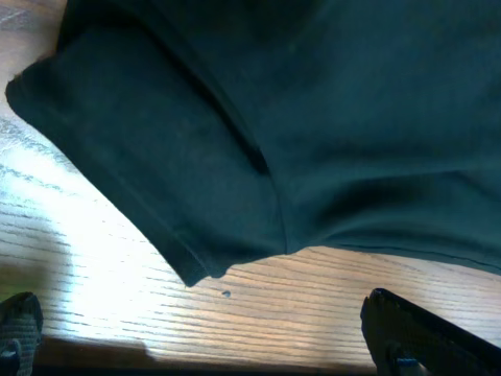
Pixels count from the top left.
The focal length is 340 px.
The lateral move that lines the hand up with the T-shirt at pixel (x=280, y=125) is 46 mm right.
The approach depth from the fingertips to the T-shirt is about 125 mm.
Per the wrist feed, pointing the jaws at the T-shirt needs a move up.
